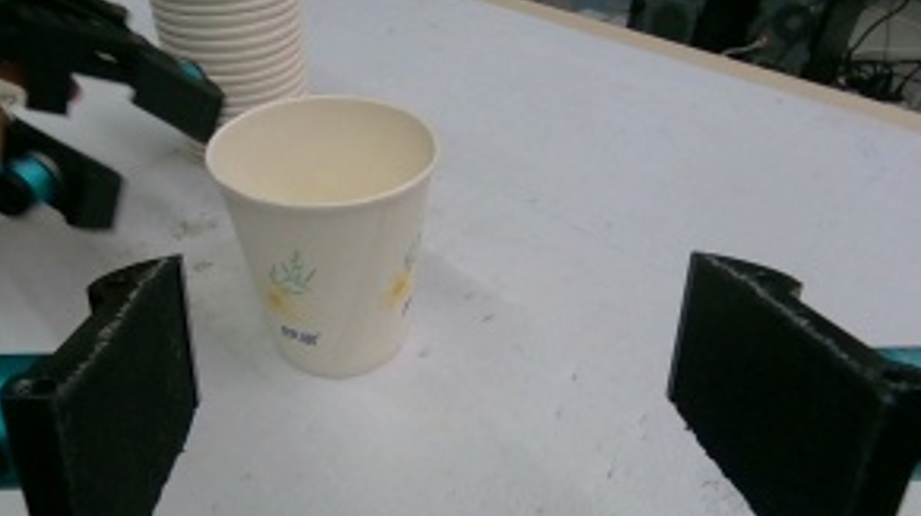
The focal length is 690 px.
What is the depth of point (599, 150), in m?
0.366
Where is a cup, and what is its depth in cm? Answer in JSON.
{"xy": [321, 159], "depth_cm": 25.1}
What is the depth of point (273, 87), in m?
0.342
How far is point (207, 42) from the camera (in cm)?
32.0
